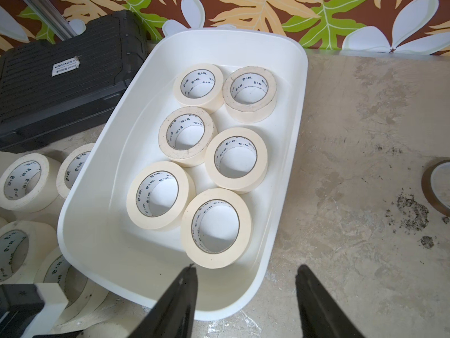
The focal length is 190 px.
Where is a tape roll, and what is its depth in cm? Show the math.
Location: (189, 116)
Edge pixels: (173, 161), (199, 108)
Apparent span = sqrt((199 - 173)^2 + (161 - 108)^2) = 59 px
True span: about 11.8 cm
Distance = focal length * true span / apparent span = 190 * 11.8 / 59 = 38.0 cm
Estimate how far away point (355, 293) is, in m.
0.285
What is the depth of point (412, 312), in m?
0.270
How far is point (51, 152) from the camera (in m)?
0.454
